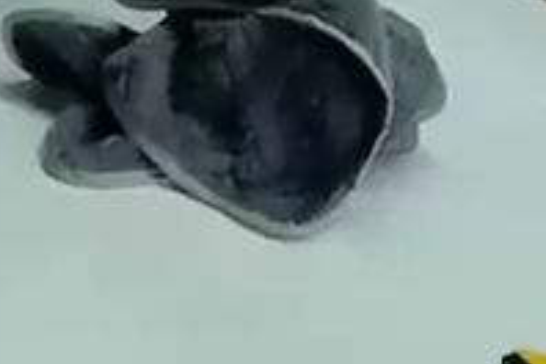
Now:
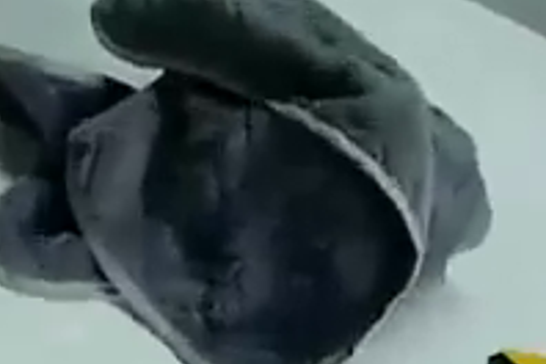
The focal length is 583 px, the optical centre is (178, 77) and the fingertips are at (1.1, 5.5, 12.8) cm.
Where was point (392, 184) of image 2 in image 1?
[357, 44]
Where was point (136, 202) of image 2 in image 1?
[165, 105]
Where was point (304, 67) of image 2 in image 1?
out of view
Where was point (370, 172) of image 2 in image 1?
[339, 38]
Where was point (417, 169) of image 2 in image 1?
[375, 35]
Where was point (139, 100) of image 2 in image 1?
[154, 32]
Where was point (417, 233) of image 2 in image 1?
[384, 81]
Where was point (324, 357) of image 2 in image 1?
[332, 191]
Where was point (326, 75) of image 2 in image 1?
out of view
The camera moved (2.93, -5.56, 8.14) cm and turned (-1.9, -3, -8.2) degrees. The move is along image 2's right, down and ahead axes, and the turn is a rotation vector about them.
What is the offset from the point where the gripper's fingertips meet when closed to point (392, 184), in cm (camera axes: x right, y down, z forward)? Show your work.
Match in image 1: (357, 44)
Lens distortion: significant, but it mostly cancels in the depth
With the camera's turn undone = (357, 44) rotated by (1.9, 3, 8.2) degrees = (396, 52)
Disparity in y = 52 - 184 = -132 px
Pixels from centre = 52 - 77 = -25 px
Depth = (focal length · move down - pixels from centre · move ahead) / disparity = (583 · (-5.56) - (-25) · 8.14) / (-132) = (-3241.48 - (-203.5)) / (-132) = -3037.98 / (-132) = 23.0 cm
Right of the camera ≈ 9.0 cm
Down from the camera ≈ 4.5 cm
Offset = (right, down, depth) - fingertips = (9.0, 4.5, 23.0) - (1.1, 5.5, 12.8) = (7.9, -1.0, 10.2) cm
Between the fingers? no
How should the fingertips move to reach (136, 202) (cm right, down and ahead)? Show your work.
Match in image 1: (165, 105)
Lens distortion: small
With the camera's turn undone = (165, 105) rotated by (1.9, 3, 8.2) degrees = (193, 86)
Disparity in y = 86 - 202 = -116 px
Pixels from centre = 86 - 77 = 9 px
Depth = (focal length · move down - pixels from centre · move ahead) / disparity = (583 · (-5.56) - 9 · 8.14) / (-116) = (-3241.48 - 73.26) / (-116) = -3314.74 / (-116) = 28.6 cm
Right of the camera ≈ -2.1 cm
Down from the camera ≈ 6.3 cm
Offset = (right, down, depth) - fingertips = (-2.1, 6.3, 28.6) - (1.1, 5.5, 12.8) = (-3.2, 0.8, 15.8) cm
Between the fingers? no
